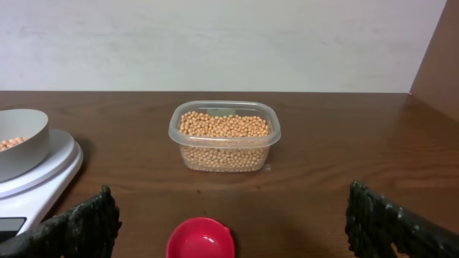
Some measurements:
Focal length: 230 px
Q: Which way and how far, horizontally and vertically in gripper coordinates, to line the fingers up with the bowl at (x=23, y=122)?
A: left 28.7 cm; down 5.5 cm
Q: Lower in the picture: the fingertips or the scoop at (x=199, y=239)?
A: the scoop at (x=199, y=239)
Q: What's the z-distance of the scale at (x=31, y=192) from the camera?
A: 27.3 cm
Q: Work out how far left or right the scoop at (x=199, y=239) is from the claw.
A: left 2.9 cm
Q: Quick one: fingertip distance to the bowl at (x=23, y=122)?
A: 36.7 cm
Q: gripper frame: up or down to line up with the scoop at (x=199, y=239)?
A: down
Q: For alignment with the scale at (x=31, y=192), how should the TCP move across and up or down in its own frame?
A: left 23.4 cm; down 11.2 cm
